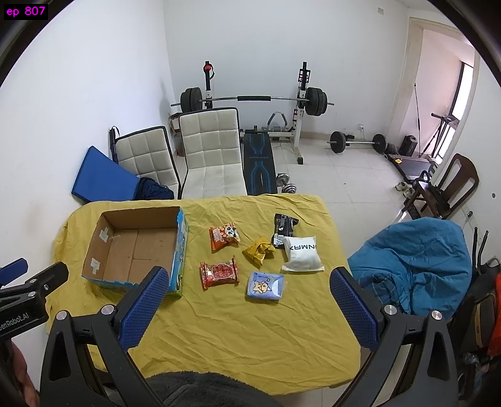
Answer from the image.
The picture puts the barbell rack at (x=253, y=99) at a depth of 1.670 m.
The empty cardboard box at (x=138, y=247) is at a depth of 0.591 m.
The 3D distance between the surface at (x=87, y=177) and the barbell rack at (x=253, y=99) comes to 1.600 m.
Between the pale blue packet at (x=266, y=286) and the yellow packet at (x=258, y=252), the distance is 0.111 m.
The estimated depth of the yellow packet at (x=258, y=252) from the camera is 0.566 m.
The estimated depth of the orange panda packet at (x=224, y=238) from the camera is 0.596 m.
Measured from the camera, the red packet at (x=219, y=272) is 0.531 m away.
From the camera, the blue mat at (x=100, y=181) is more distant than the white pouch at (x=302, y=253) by 0.288 m.
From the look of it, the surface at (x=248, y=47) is 1.483 m from the camera.
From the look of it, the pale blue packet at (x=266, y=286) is 0.492 m from the camera.
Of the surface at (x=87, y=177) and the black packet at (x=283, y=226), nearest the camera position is the black packet at (x=283, y=226).
